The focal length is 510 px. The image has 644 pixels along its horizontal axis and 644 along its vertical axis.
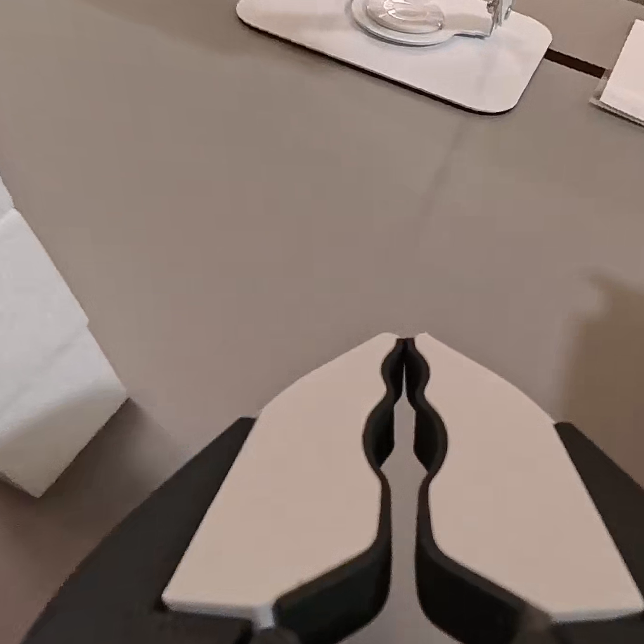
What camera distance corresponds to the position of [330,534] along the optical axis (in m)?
0.07

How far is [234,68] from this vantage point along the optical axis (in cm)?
38.3

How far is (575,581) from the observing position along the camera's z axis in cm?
6.1

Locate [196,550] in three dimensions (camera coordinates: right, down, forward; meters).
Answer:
(-0.017, 0.032, 0.073)

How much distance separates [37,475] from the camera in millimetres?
195

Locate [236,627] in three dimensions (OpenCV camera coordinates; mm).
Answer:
(-10, 38, 62)

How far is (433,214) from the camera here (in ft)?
0.98

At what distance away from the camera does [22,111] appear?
13.42 inches

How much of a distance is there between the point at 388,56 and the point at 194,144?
0.556 ft

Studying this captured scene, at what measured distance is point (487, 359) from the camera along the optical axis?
23.8cm

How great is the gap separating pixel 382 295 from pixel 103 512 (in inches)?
6.02

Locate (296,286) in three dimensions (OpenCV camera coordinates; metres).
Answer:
(-0.009, -0.016, 0.264)

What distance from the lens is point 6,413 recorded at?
171mm

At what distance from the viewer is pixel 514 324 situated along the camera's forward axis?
25.0 centimetres
